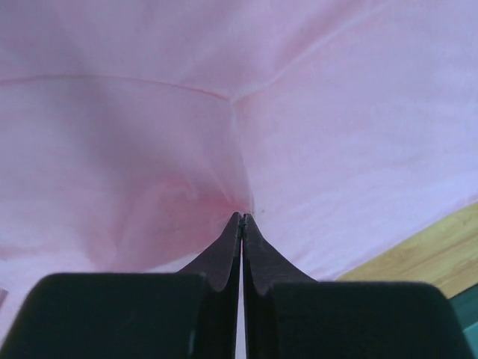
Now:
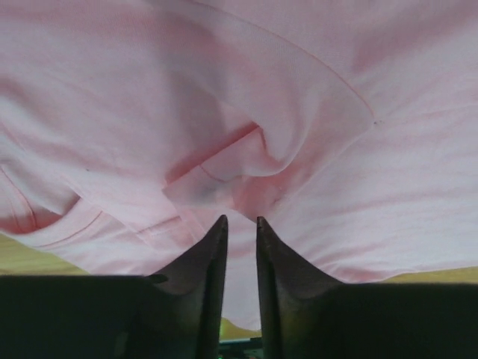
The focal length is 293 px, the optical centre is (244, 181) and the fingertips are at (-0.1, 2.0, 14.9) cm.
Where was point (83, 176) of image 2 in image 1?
[4, 268]
